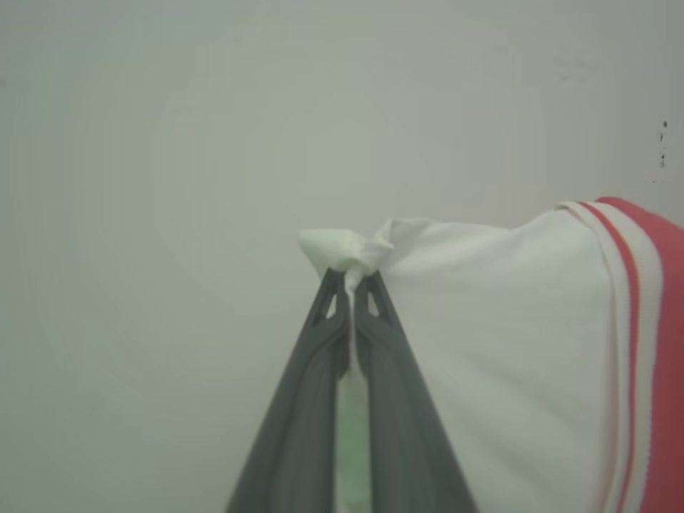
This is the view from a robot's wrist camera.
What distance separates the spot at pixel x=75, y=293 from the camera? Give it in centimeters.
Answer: 34.3 centimeters
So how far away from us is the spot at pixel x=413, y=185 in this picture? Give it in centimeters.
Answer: 37.1 centimeters
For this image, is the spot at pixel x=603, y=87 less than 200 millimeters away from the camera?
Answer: nope
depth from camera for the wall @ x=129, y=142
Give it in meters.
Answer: 0.331 meters
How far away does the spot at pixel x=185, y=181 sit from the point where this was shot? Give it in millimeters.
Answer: 342 millimeters
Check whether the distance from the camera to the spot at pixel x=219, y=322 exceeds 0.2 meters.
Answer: yep
